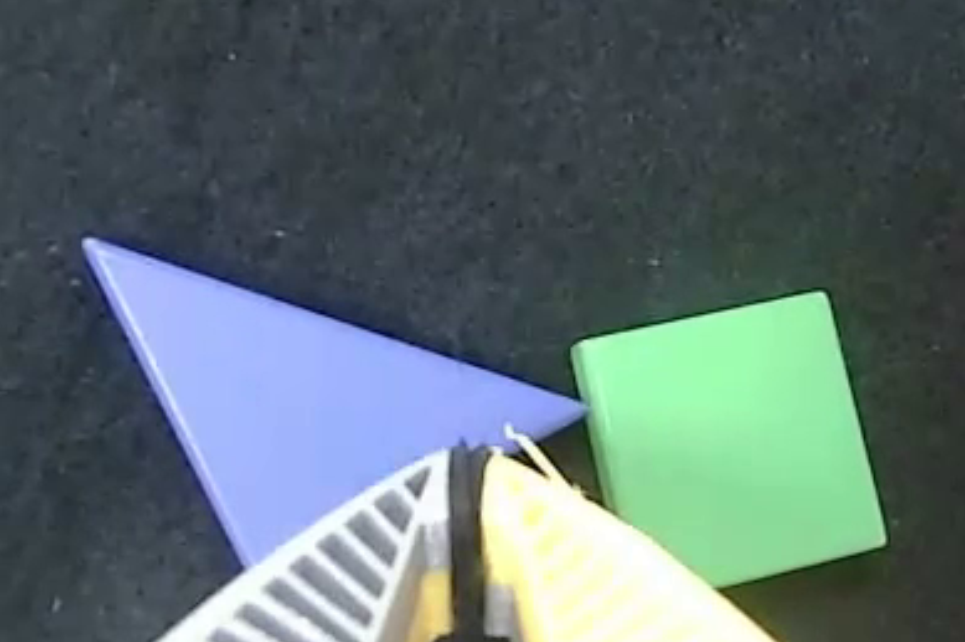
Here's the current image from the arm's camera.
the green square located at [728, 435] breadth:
0.04 meters
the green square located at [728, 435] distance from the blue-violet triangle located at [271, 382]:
0.06 meters
